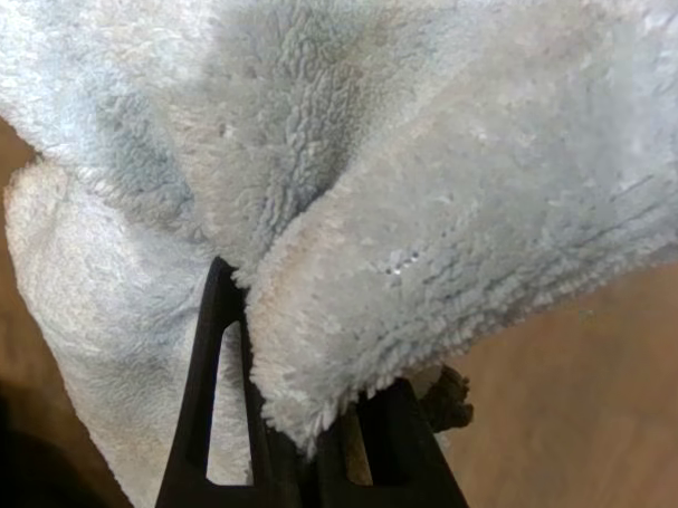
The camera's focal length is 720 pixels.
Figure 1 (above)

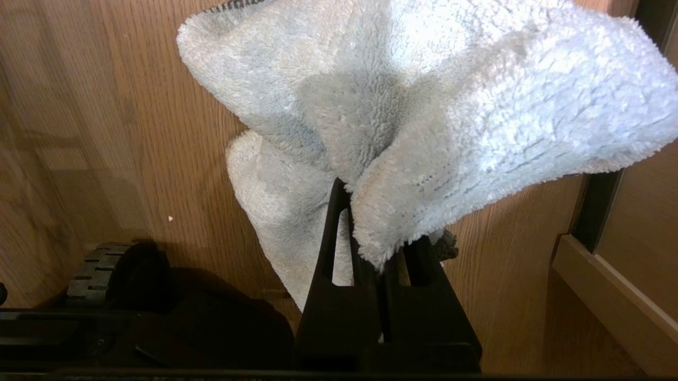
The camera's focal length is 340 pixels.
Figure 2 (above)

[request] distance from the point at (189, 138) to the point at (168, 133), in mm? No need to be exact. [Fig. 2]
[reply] 29 mm
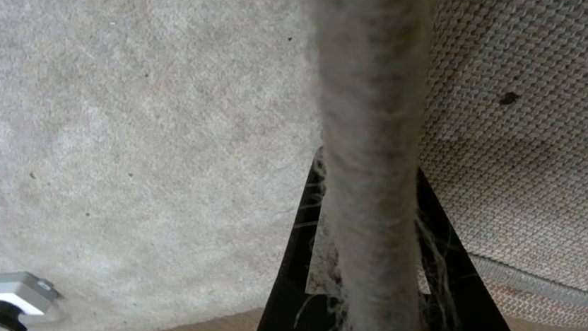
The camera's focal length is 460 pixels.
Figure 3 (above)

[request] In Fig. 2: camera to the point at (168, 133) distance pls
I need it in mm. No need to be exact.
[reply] 440 mm
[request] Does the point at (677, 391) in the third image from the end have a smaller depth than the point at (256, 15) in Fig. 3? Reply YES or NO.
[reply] NO
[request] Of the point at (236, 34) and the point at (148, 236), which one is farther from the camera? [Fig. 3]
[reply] The point at (148, 236)
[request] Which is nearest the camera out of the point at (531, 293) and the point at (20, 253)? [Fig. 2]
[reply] The point at (531, 293)
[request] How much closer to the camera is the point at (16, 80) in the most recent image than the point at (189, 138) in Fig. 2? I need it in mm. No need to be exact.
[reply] 111 mm
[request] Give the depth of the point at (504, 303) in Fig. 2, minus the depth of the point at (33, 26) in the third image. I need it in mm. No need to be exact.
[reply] 139 mm
